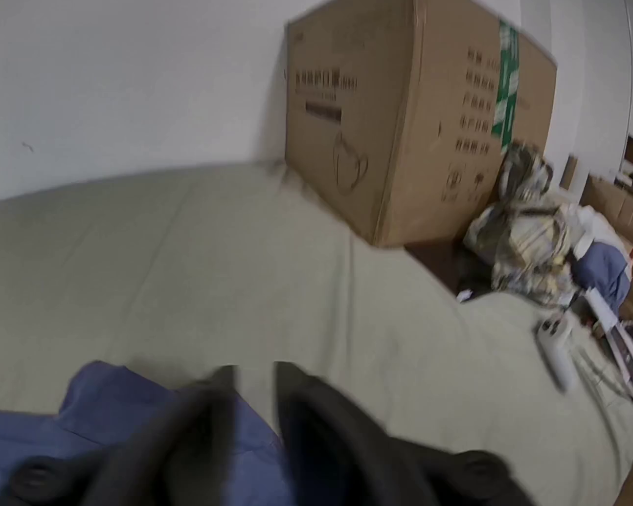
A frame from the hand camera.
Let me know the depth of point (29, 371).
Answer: 18.0 centimeters
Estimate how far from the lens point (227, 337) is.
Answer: 29.9 centimeters
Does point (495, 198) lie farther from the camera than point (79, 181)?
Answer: No
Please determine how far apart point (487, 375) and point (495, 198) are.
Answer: 40.9 centimeters
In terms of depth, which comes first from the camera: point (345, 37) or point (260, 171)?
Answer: Point (345, 37)
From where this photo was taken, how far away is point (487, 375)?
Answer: 29.6 centimeters
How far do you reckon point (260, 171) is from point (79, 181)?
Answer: 63.8 centimeters
